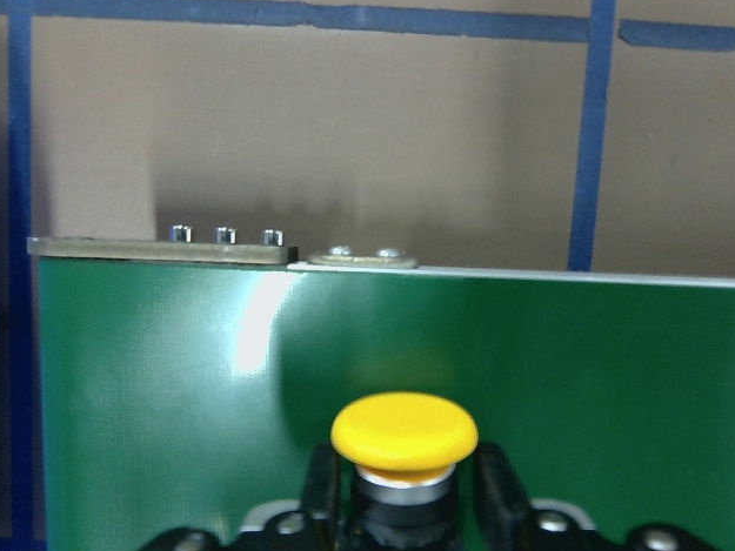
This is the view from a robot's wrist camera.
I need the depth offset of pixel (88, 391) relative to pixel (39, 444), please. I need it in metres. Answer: -0.076 metres
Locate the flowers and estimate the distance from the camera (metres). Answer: The camera can't see the flowers from here.
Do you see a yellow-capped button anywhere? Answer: Yes
